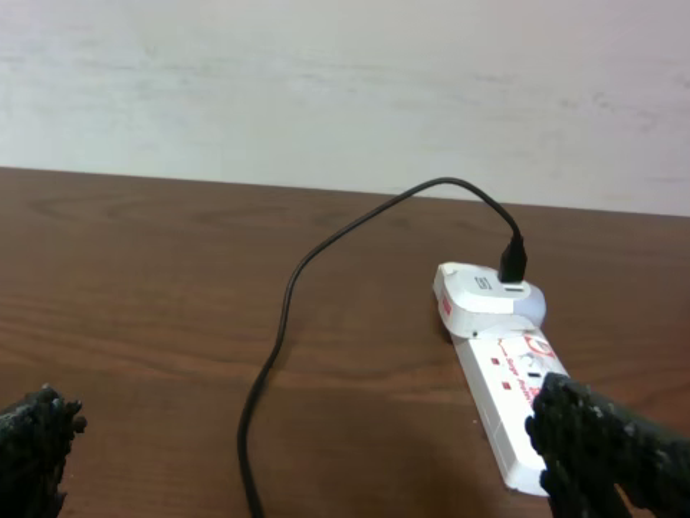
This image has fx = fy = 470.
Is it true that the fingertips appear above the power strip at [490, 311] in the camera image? No.
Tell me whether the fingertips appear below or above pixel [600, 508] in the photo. The fingertips appear above pixel [600, 508] in the photo.
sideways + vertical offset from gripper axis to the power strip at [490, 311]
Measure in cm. Move 13.8 cm to the right and 9.6 cm down.
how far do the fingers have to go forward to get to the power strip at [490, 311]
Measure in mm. It's 204 mm.
